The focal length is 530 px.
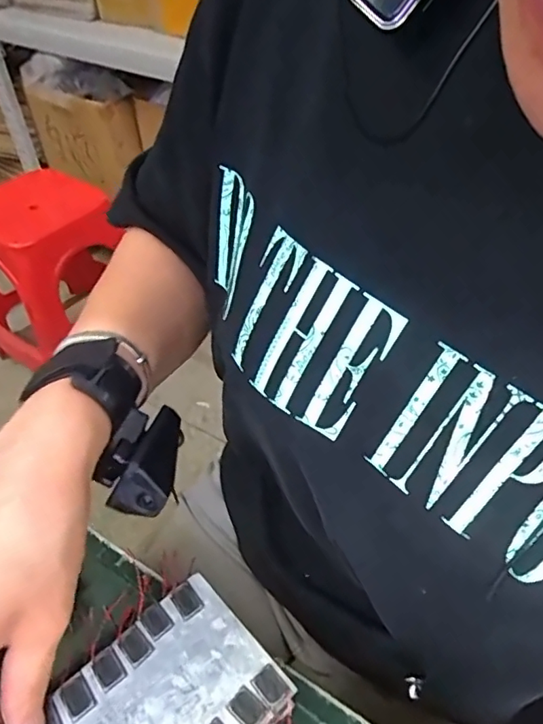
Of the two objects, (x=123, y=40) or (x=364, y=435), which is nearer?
(x=364, y=435)

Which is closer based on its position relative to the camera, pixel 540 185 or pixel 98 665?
pixel 540 185

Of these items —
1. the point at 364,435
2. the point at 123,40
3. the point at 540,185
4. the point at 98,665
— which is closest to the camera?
the point at 540,185

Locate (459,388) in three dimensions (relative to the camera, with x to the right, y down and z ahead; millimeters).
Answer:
(66, 9, 188)

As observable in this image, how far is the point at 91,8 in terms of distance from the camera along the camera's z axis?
3.891 ft

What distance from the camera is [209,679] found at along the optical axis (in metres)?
0.265

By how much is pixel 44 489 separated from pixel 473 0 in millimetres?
237

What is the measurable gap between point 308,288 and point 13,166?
5.585ft

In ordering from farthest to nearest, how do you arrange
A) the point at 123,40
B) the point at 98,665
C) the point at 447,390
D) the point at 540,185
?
the point at 123,40 → the point at 98,665 → the point at 447,390 → the point at 540,185

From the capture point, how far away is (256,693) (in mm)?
259

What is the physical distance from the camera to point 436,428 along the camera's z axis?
19.6cm

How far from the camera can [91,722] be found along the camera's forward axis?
0.253 m

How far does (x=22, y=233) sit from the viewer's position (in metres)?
1.135

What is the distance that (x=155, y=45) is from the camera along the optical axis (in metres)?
1.065

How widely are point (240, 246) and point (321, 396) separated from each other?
0.073 meters

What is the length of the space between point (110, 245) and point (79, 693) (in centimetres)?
111.6

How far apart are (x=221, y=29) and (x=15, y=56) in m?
1.472

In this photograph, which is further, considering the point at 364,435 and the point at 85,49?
the point at 85,49

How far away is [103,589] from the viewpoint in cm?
32.3

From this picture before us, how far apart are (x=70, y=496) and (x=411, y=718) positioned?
31.4 cm

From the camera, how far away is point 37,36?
3.879ft

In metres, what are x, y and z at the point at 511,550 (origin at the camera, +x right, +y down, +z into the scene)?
(0.088, 0.069, 0.194)

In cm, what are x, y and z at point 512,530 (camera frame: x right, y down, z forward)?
(8.7, 6.1, 19.2)
